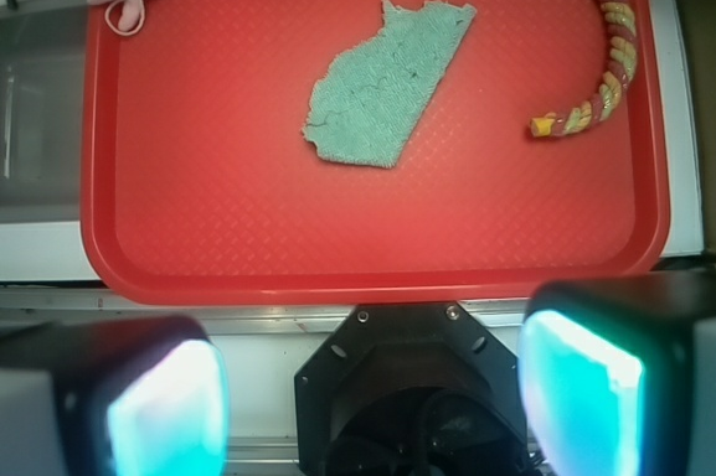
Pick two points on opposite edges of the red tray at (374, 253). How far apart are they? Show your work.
Actual size ~ 41.4 cm
Edges: (85, 99), (659, 99)
Apparent size = 659 - 85 = 574 px
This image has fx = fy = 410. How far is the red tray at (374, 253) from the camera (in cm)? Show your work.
Depth = focal length * actual size / apparent size = 410 * 41.4 / 574 = 29.6 cm
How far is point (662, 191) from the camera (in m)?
0.28
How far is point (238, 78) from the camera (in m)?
0.29
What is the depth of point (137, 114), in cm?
29.1
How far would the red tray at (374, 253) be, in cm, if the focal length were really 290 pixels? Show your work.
Depth = focal length * actual size / apparent size = 290 * 41.4 / 574 = 20.9 cm
